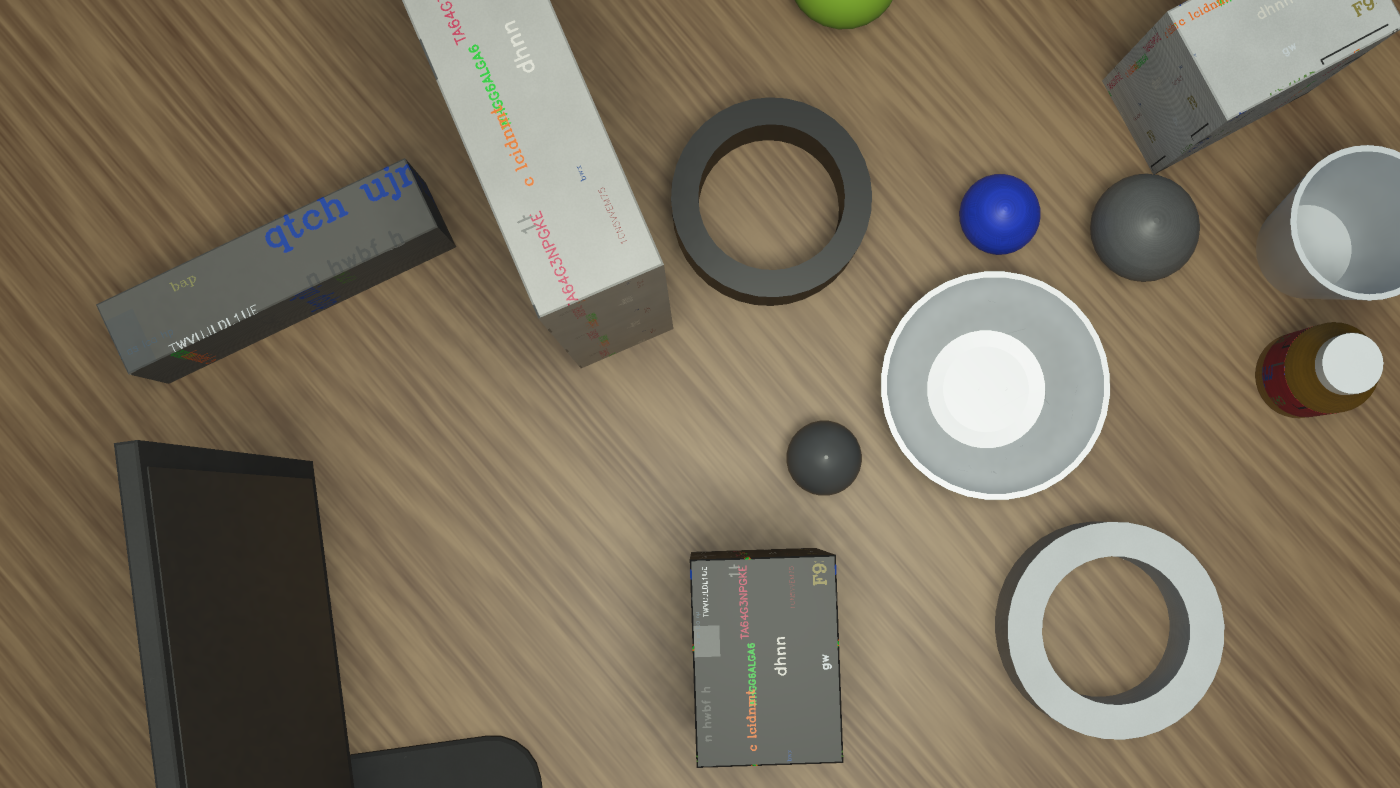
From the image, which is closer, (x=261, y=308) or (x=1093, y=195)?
(x=261, y=308)

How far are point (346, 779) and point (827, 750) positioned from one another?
23.1 centimetres

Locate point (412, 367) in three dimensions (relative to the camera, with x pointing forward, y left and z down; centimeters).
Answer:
(114.4, 15.5, -1.4)

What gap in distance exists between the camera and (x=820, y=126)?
1.10 meters

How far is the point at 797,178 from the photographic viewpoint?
1150 millimetres

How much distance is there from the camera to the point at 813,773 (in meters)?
1.13

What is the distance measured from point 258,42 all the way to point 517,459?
10.51 inches

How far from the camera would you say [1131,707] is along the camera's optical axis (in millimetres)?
1087

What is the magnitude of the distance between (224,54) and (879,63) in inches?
14.00

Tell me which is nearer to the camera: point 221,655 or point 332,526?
point 221,655

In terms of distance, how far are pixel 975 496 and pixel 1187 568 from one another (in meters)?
0.11

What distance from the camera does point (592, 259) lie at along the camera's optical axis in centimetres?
84.1

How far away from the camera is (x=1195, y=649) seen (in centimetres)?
108.8

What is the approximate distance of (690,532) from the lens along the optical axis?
1.14m

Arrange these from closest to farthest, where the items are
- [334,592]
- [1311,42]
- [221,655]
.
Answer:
1. [221,655]
2. [1311,42]
3. [334,592]

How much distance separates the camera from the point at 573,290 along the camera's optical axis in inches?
33.10

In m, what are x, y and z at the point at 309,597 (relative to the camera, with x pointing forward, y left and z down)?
(0.978, 0.180, 0.094)
